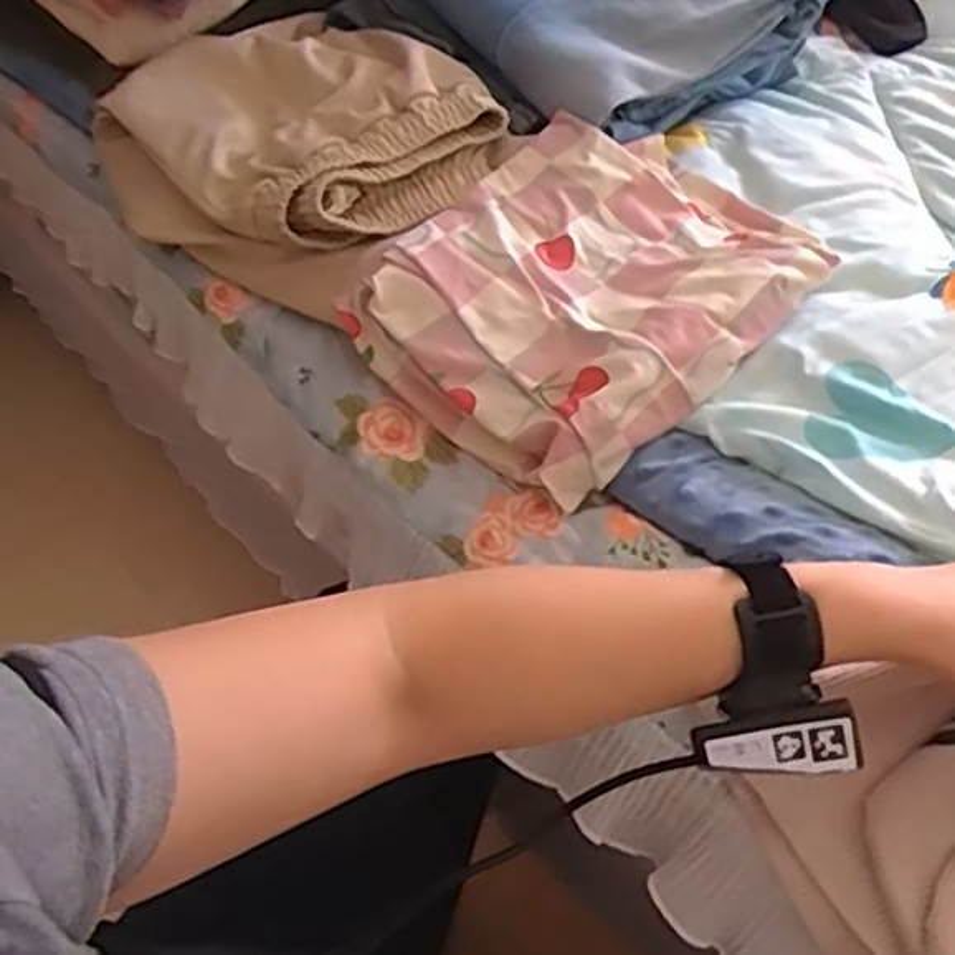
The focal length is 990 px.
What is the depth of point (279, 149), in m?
0.690
